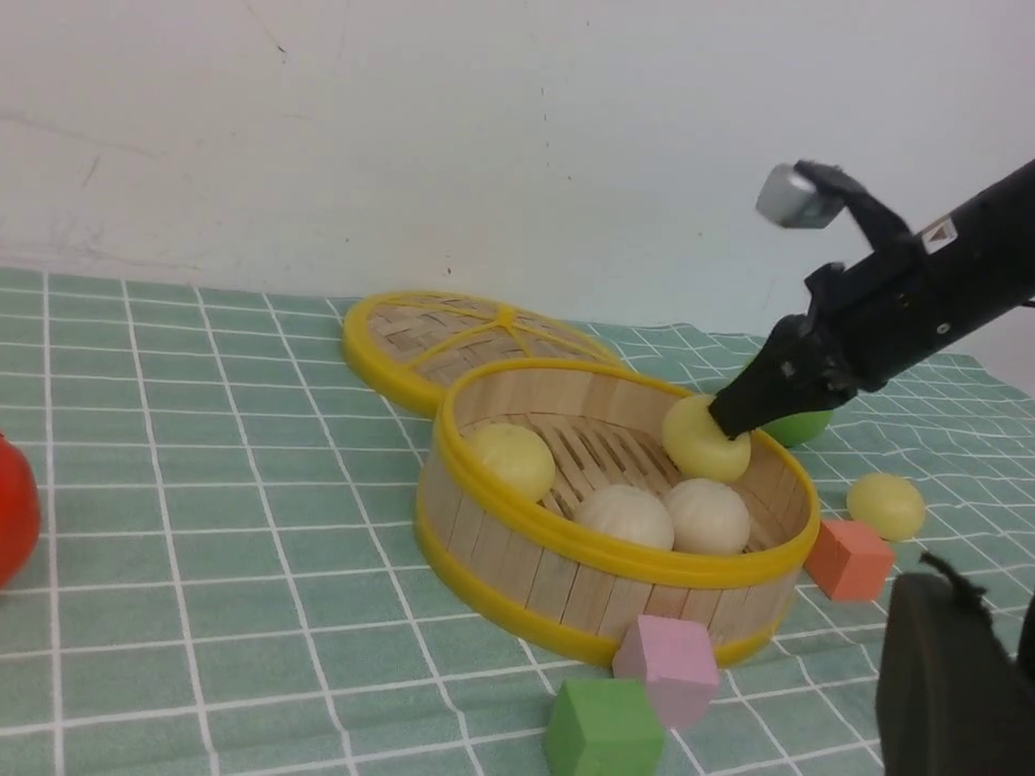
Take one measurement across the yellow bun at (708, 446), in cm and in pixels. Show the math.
Physical size ≈ 6.0 cm
Opposite edges: (670, 408), (739, 477)
Size in the image = sqrt((739 - 670)^2 + (477 - 408)^2) = 98 px
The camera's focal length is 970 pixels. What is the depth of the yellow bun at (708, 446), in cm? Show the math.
Depth = focal length * physical size / size in the image = 970 * 6.0 / 98 = 59.4 cm
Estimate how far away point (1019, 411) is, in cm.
109.1
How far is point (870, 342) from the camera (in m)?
0.497
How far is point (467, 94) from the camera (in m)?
0.754
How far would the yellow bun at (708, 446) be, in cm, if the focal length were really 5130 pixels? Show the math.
Depth = focal length * physical size / size in the image = 5130 * 6.0 / 98 = 314.1 cm
